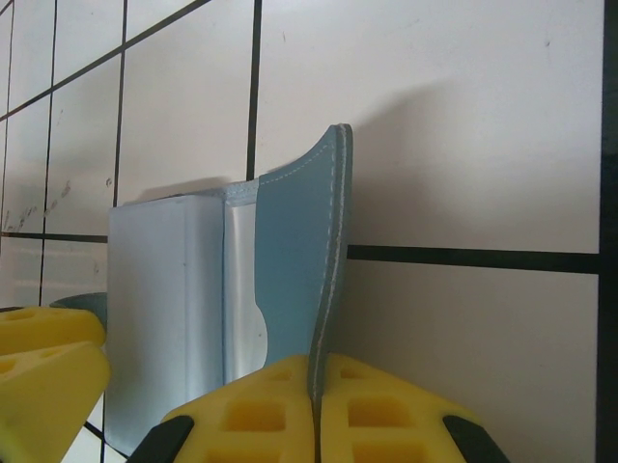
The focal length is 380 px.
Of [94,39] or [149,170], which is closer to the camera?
[149,170]

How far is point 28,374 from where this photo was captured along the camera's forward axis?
107 millimetres

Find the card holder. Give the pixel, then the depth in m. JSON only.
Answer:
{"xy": [294, 251], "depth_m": 0.099}

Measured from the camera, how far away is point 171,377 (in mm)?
127

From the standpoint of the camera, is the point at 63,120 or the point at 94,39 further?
the point at 63,120

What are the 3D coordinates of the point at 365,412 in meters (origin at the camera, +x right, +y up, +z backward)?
(0.011, -0.033, -0.071)

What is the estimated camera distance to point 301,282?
9.6 centimetres

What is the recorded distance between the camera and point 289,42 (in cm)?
12.4

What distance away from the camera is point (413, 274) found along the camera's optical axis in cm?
9.5

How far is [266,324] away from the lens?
0.12 m

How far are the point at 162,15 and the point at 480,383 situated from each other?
19.2 cm

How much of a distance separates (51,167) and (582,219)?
11.35 inches

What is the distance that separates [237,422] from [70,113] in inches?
9.49

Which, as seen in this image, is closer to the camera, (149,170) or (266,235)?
(266,235)

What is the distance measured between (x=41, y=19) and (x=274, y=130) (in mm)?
267

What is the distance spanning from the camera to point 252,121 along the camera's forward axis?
0.437 ft

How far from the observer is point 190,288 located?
122 millimetres

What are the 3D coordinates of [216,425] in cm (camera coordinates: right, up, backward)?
(-1.5, -3.1, -6.1)
